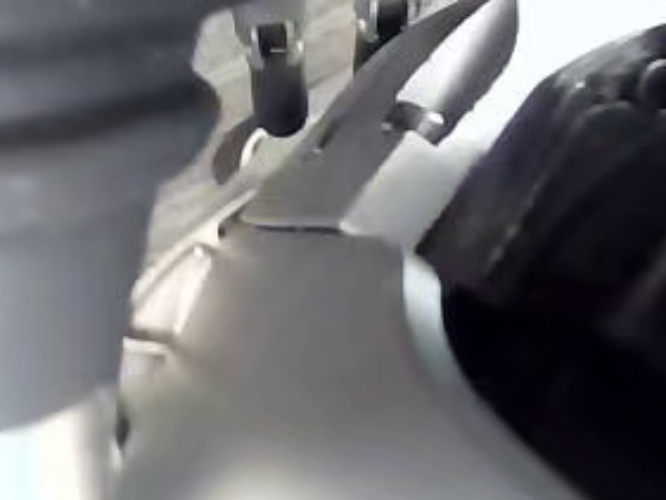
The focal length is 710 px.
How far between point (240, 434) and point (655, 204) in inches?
2.52

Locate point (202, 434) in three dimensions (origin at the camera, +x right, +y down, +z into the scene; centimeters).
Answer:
(-1.7, 2.4, 9.0)

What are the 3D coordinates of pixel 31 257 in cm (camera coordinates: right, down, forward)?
(-2.4, 0.1, 5.6)

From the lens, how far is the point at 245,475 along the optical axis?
8.6 centimetres

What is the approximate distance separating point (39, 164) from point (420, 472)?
55 mm

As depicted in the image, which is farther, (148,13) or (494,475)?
(494,475)

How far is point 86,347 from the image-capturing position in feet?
0.204

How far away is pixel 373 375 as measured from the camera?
0.092 meters

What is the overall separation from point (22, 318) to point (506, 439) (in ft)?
0.186

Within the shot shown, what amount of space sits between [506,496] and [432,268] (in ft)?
0.150

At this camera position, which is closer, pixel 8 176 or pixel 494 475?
pixel 8 176

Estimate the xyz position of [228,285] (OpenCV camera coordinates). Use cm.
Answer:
(-1.6, 0.6, 11.3)

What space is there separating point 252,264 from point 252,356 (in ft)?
0.063

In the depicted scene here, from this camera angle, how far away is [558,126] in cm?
12.0

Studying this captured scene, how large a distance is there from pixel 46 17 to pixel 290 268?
66 mm

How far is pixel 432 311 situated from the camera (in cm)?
10.1

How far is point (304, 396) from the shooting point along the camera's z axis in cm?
9.4

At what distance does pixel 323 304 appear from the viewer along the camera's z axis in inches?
4.07

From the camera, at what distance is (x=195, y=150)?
0.065m

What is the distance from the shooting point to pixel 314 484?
0.277 feet
